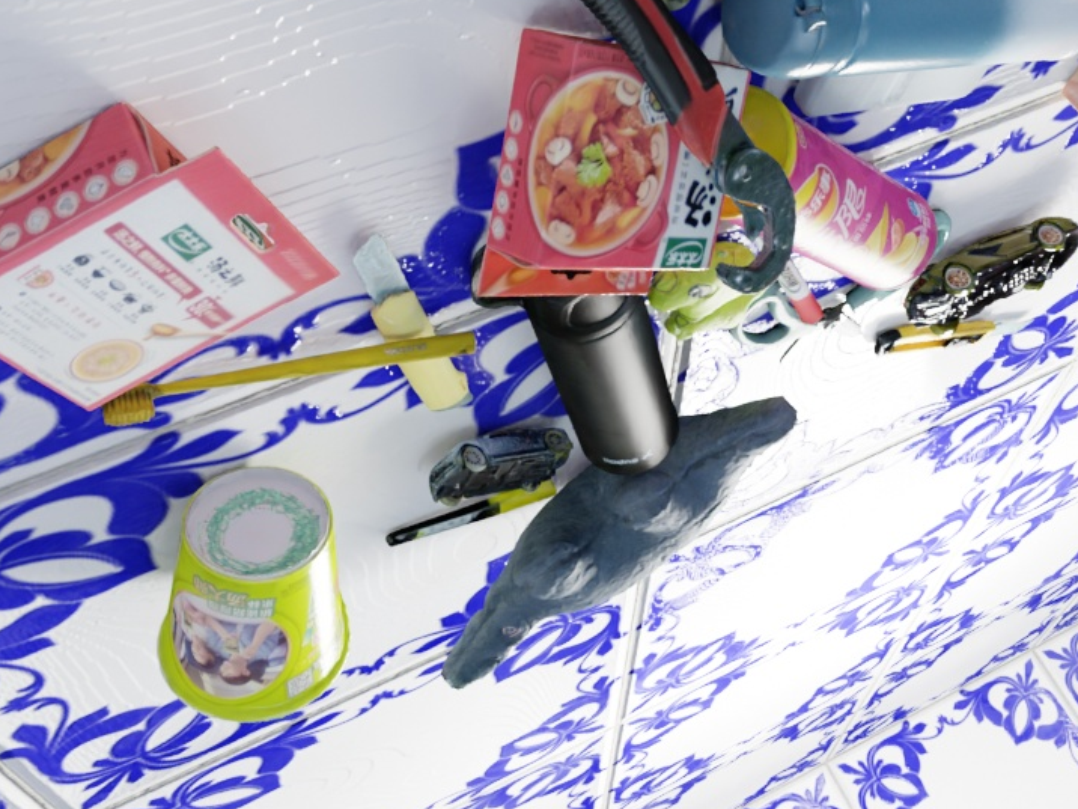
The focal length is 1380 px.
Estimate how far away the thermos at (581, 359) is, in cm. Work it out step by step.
Opposite edges: (485, 246), (645, 471)
True size across the view ≈ 16.3 cm
Apparent size = √((645 − 485)² + (471 − 246)²) = 276 px
Distance = focal length × true size / apparent size = 1380 × 16.3 / 276 = 81.5 cm
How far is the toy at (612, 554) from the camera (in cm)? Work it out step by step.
Opposite edges: (441, 671), (790, 403)
True size across the view ≈ 31.5 cm
Apparent size = √((790 − 441)² + (671 − 403)²) = 440 px
Distance = focal length × true size / apparent size = 1380 × 31.5 / 440 = 98.8 cm
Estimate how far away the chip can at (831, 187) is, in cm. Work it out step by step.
Opposite edges: (738, 118), (936, 254)
True size across the view ≈ 13.8 cm
Apparent size = √((936 − 738)² + (254 − 118)²) = 240 px
Distance = focal length × true size / apparent size = 1380 × 13.8 / 240 = 79.3 cm
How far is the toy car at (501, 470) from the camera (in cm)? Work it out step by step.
Opposite edges: (429, 476), (572, 448)
True size across the view ≈ 9.6 cm
Apparent size = √((572 − 429)² + (476 − 448)²) = 146 px
Distance = focal length × true size / apparent size = 1380 × 9.6 / 146 = 90.7 cm
